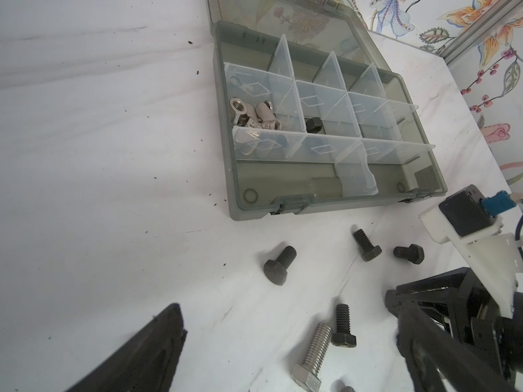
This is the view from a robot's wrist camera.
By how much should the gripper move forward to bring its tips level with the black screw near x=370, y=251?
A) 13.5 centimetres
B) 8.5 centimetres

A

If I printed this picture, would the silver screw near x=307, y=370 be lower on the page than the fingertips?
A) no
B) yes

B

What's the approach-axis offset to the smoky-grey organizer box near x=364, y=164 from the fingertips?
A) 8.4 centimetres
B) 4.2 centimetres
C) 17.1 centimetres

C

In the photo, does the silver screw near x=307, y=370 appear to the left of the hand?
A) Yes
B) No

B

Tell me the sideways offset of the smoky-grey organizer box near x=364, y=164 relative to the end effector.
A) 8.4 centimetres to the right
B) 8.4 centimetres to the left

A

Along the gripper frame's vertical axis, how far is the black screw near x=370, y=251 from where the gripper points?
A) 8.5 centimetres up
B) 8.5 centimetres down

B

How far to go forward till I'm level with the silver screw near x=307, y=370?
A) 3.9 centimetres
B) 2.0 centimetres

A

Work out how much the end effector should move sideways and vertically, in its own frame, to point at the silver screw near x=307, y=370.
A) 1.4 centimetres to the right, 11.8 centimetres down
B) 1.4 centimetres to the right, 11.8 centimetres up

A

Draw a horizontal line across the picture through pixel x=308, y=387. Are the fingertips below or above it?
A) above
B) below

A

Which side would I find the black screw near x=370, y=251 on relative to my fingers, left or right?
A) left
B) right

B

